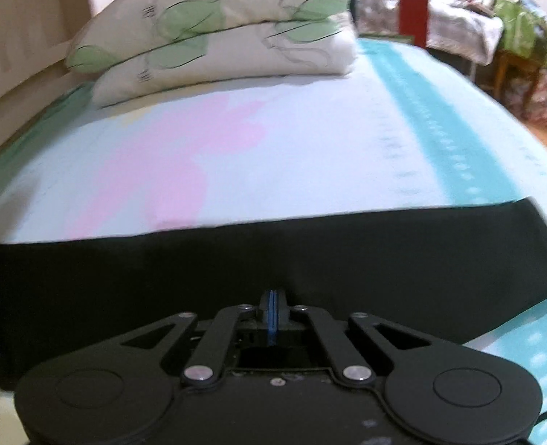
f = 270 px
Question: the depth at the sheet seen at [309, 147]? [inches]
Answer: 11.5 inches or so.

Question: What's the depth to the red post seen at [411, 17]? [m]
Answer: The depth is 0.655 meters.

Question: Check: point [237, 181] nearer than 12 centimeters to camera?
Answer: no

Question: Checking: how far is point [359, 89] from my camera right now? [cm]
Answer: Maybe 40.7 centimeters.

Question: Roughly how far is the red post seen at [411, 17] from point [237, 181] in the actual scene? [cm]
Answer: Roughly 92.5 centimeters in a straight line.

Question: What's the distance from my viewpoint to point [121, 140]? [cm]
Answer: I'd estimate 38.3 centimeters.

